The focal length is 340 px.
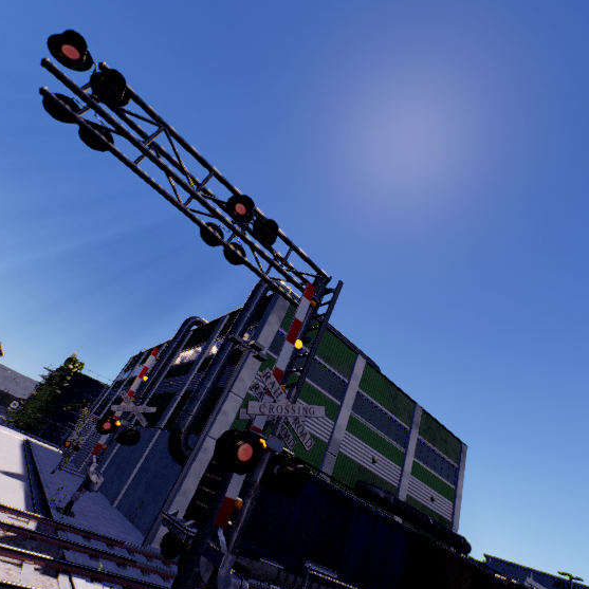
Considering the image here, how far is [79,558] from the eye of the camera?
935 centimetres

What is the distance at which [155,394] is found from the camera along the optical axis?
98.5 feet

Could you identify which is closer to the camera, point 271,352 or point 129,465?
point 271,352

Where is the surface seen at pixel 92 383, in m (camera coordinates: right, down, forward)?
(-38.18, 17.33, 65.46)

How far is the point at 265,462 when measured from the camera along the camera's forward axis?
6.40 metres

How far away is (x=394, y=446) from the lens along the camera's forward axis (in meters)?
25.6

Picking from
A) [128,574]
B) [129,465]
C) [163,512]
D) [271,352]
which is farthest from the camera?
[129,465]

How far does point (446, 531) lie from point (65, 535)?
2575 centimetres

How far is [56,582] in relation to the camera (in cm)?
752

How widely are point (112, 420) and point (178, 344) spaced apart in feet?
55.4

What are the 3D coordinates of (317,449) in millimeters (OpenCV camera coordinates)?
(1545, 10143, 21209)

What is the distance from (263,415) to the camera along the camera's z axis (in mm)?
6543

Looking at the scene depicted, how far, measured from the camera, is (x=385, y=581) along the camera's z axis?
15.4m

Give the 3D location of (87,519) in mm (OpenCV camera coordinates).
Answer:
(-8766, 9659, 14307)

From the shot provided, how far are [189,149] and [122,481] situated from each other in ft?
73.7

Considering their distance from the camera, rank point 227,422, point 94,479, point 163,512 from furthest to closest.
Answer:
point 227,422 → point 94,479 → point 163,512

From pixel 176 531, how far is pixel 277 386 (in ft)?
30.2

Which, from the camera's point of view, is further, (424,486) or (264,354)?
(424,486)

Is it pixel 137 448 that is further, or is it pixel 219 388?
pixel 137 448

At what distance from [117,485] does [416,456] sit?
2246 centimetres

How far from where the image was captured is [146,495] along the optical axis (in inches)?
726

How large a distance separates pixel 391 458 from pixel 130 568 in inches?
783

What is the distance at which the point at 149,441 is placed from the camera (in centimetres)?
2294
